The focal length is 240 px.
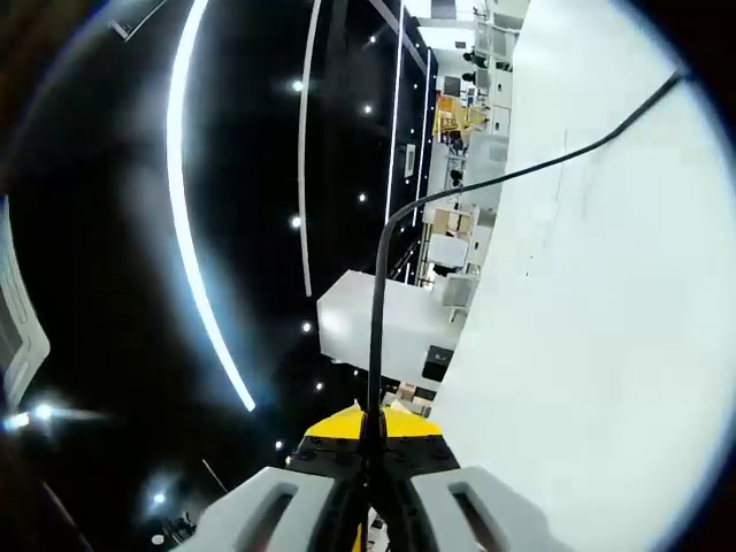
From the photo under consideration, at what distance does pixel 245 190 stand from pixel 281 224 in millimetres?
727

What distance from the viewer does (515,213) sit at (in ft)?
1.78

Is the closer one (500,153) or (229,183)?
(500,153)

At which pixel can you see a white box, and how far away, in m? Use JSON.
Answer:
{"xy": [363, 322], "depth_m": 3.096}

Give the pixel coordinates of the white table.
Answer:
(598,345)

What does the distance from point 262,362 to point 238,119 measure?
117.55 inches

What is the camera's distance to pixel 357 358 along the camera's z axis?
3.46 meters

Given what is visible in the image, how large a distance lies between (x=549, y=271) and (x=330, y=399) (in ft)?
16.39

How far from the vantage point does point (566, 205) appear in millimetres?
240

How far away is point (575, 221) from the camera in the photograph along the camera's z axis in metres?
0.21

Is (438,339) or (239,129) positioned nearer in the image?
(239,129)

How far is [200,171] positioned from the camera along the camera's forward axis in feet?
5.17

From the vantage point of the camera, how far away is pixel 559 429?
0.15 meters

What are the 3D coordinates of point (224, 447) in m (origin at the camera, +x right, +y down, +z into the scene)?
(-1.992, 2.120, 2.345)

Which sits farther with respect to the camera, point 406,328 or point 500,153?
point 406,328

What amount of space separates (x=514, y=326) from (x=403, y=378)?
315.1 cm

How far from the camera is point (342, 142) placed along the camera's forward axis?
3.29 meters

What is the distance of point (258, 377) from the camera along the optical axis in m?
2.93

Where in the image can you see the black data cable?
(380, 288)

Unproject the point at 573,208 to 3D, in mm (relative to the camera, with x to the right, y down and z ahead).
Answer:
(261, -108, 219)
